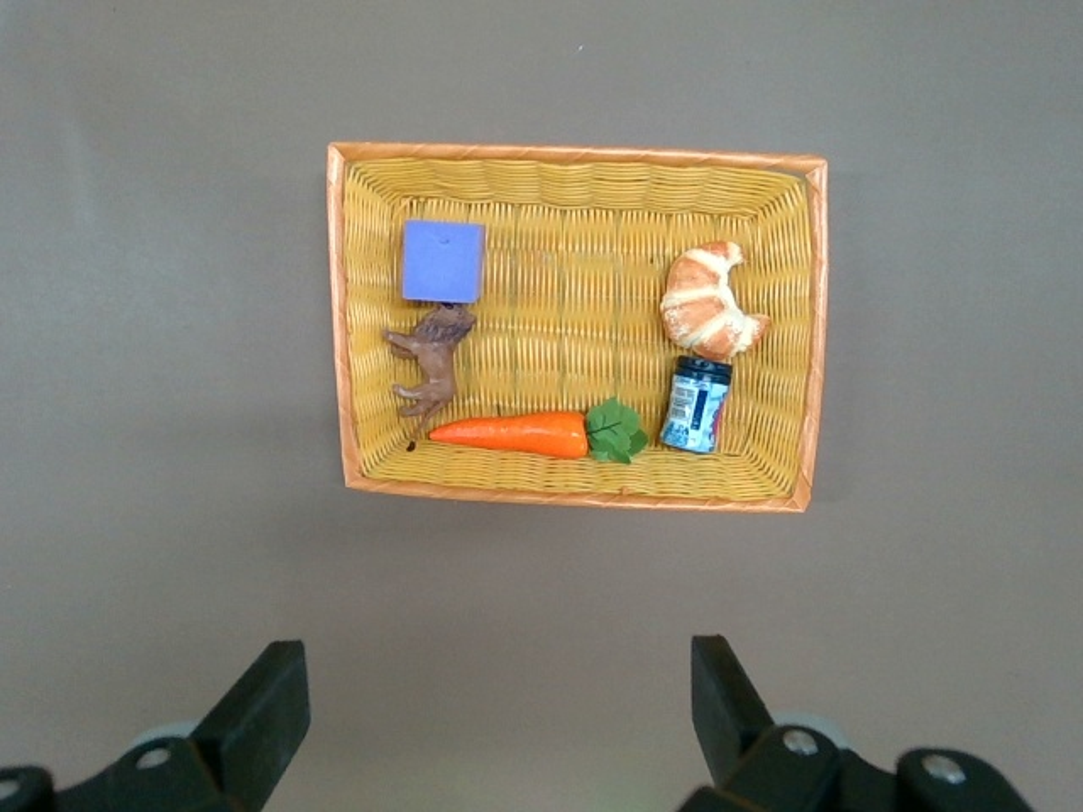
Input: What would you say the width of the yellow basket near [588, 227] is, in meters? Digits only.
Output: 0.395
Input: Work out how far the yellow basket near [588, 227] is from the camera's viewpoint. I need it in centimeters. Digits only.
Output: 57.0
